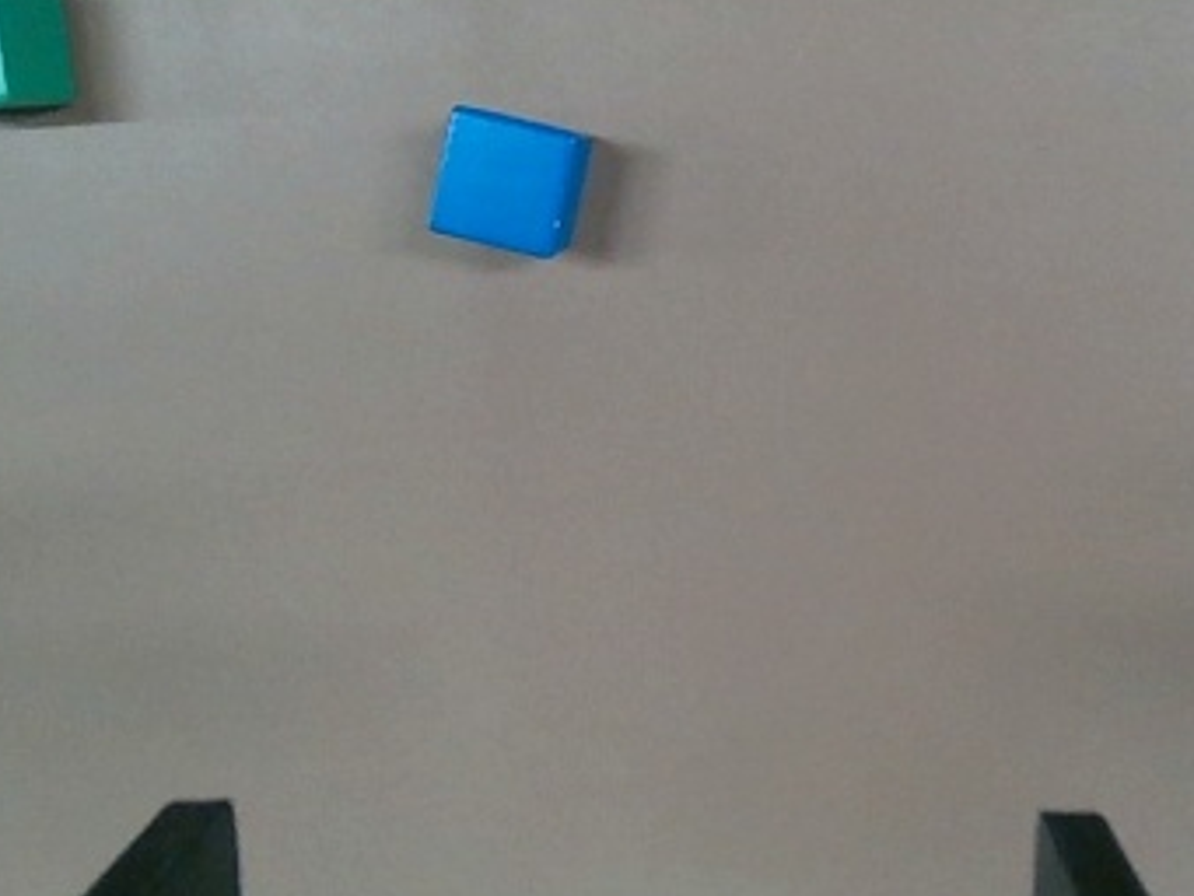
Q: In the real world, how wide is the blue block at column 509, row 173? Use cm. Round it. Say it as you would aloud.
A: five centimetres
